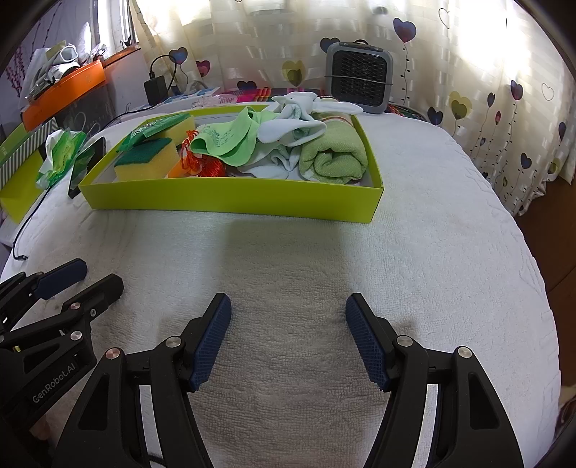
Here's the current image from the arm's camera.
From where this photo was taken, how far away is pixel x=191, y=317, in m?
0.114 metres
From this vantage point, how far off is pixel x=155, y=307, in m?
0.116 metres
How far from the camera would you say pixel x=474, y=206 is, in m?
0.175 metres
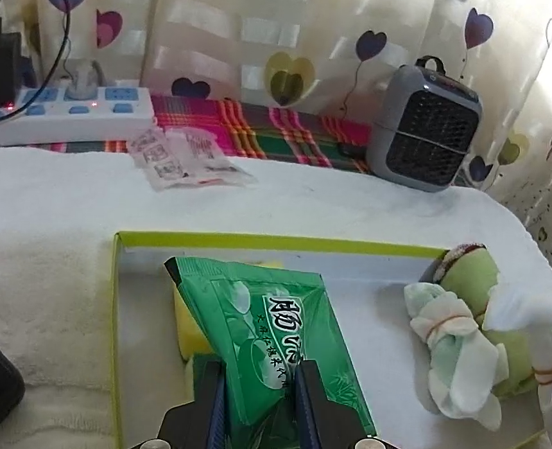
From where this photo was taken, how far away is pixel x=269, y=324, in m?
0.123 metres
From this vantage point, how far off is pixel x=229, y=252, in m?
0.215 metres
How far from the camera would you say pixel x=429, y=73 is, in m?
0.367 metres
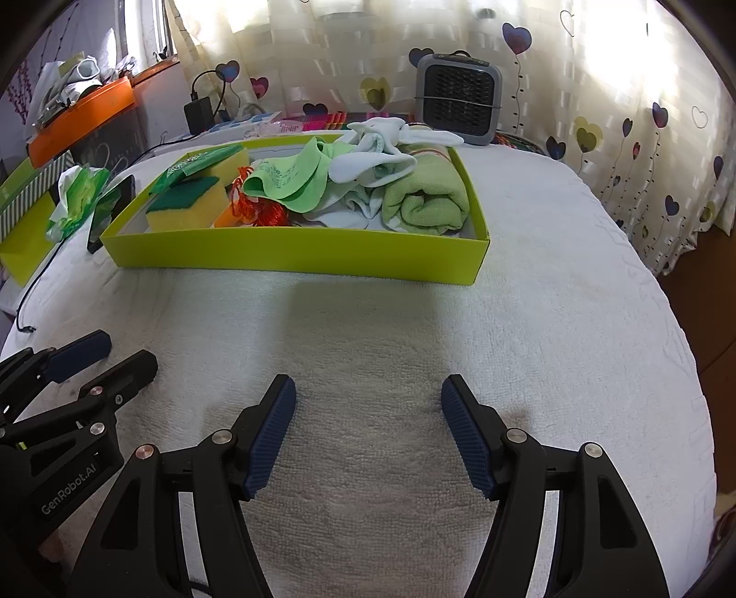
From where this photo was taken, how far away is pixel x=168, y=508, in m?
0.048 metres
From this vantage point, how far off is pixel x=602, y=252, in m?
0.185 metres
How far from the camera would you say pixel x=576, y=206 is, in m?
0.230 metres
